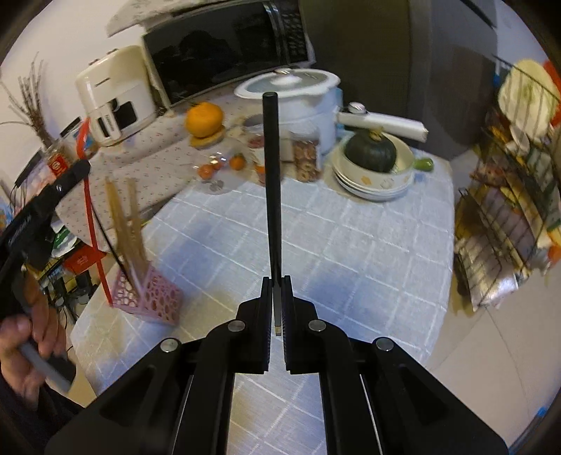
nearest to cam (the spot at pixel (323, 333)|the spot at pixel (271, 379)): The spot at pixel (323, 333)
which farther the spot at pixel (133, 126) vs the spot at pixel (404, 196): The spot at pixel (133, 126)
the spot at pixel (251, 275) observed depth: 344 millimeters
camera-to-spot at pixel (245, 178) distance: 489 millimeters
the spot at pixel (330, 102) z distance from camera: 385 millimeters
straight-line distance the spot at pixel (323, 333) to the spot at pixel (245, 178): 458 millimeters
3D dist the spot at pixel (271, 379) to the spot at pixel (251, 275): 168 millimeters
